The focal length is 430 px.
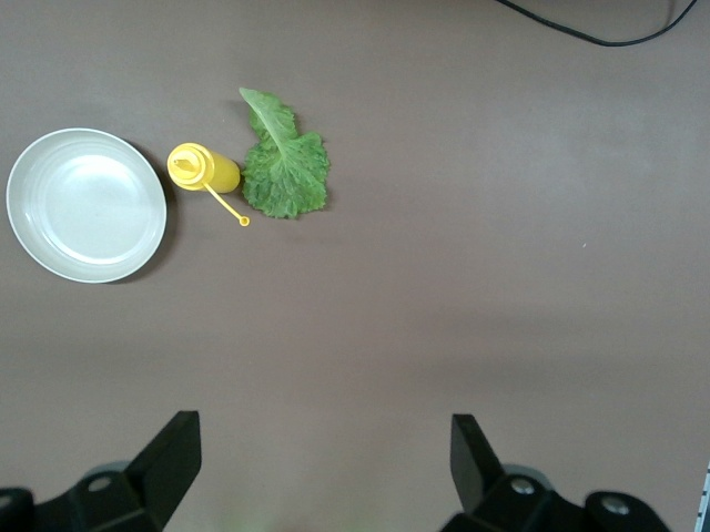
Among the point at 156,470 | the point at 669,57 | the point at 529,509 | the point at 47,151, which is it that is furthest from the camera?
the point at 669,57

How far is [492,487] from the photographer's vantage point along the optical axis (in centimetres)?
10.9

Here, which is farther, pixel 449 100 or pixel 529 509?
pixel 449 100

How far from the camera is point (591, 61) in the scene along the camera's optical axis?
1.901 feet

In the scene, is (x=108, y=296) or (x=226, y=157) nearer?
(x=226, y=157)

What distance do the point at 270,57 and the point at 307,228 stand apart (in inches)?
9.01

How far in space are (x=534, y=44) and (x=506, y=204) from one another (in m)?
0.215

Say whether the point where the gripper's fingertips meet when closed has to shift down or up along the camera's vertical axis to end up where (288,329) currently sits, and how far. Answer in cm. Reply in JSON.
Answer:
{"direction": "down", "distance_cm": 2.9}

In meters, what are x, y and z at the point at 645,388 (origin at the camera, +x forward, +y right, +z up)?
(0.661, 0.447, -0.188)

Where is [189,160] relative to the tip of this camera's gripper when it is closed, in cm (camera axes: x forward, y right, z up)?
(26.3, -15.7, 16.7)

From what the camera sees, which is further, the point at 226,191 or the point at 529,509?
the point at 226,191

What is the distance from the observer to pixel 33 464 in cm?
62.6

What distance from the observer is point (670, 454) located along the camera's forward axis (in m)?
0.682

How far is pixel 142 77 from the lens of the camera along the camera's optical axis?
550mm

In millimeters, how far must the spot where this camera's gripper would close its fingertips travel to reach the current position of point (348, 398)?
492

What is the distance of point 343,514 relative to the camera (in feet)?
2.193

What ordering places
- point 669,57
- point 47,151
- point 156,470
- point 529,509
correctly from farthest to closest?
point 669,57 > point 47,151 > point 156,470 > point 529,509

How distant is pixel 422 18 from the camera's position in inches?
21.96

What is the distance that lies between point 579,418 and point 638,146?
1.358 feet

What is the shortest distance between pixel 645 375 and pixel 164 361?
72.3 centimetres

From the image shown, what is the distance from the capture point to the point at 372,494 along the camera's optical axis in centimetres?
66.5

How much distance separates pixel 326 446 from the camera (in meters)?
0.648

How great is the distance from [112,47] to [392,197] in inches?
16.08

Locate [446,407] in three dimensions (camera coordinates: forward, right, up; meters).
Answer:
(0.648, 0.134, -0.211)

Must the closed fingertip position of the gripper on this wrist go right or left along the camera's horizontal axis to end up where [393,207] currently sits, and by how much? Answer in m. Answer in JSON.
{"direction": "right", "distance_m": 0.060}

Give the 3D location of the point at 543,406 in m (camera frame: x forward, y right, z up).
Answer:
(0.656, 0.285, -0.213)

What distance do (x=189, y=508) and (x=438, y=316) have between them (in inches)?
18.93
